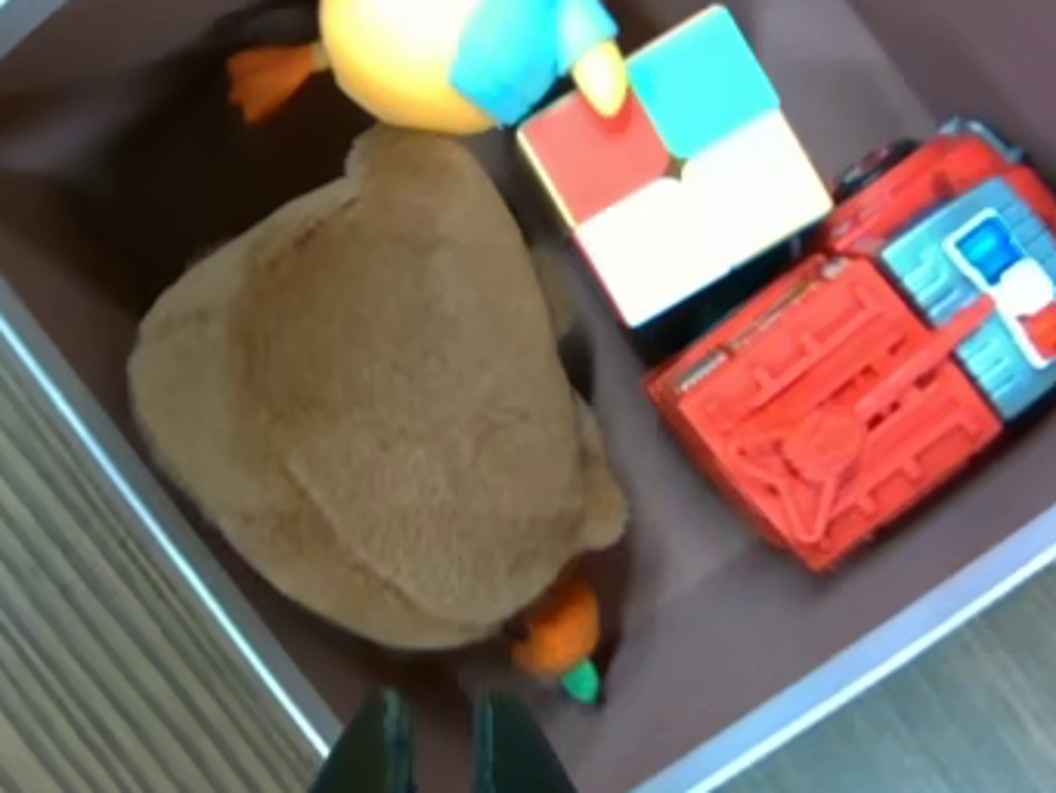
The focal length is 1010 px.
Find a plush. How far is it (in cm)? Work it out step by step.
Location: (366, 416)
Edge pixels: (255, 230), (534, 598)
Apparent span = √((534 - 255)² + (598 - 230)²) = 462 px
True span ≈ 9.5 cm
Depth = focal length × true span / apparent span = 1010 × 9.5 / 462 = 20.8 cm
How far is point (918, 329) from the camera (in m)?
0.194
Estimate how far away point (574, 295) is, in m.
0.266
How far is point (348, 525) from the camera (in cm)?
19.7
